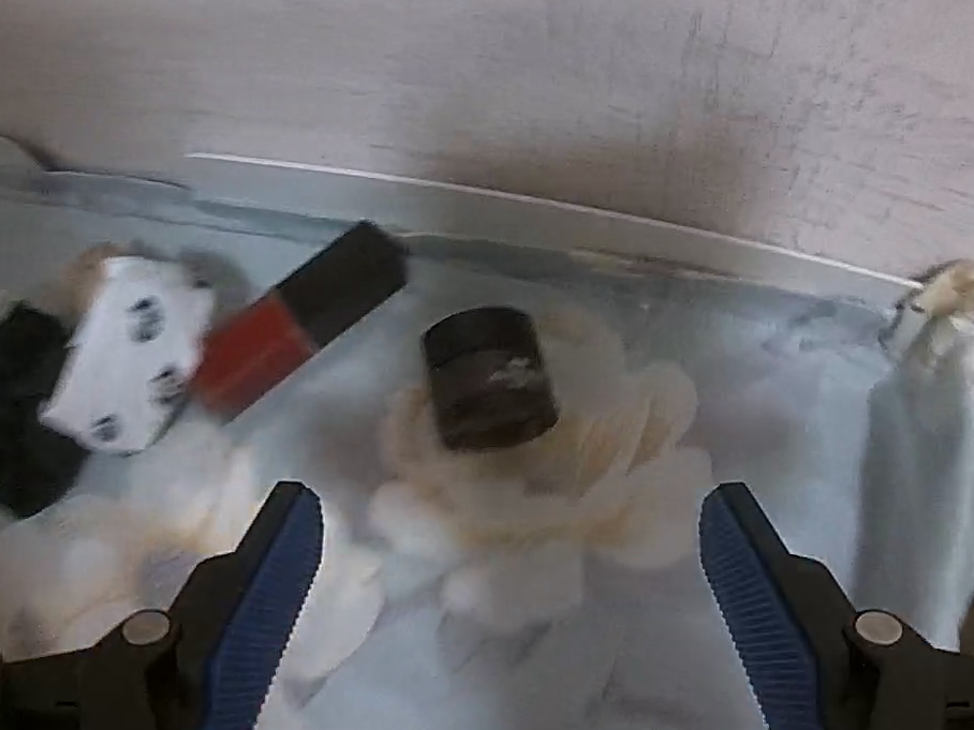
If the picture were mirrored horizontally, on which side of the white spotted sock at column 128, row 369 would the dark jar show up, left or right?
Left
To crop the white spotted sock at column 128, row 369 out of this picture while leaving the dark jar in, which edge, right or left, should the crop come from?
Left
Starting at the middle of the photo, does the path to the black cloth at column 18, row 431 head away from or towards the right border?
Away from
